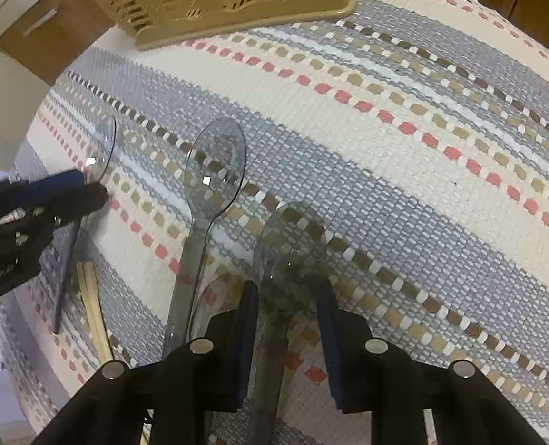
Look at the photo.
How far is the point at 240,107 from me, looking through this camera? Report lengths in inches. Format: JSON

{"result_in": 6.4}

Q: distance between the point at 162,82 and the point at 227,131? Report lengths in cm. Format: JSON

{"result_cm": 7.9}

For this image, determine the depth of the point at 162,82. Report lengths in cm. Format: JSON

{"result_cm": 18.6}

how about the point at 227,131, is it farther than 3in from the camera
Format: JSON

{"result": true}

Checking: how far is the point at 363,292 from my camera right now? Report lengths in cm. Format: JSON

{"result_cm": 12.4}

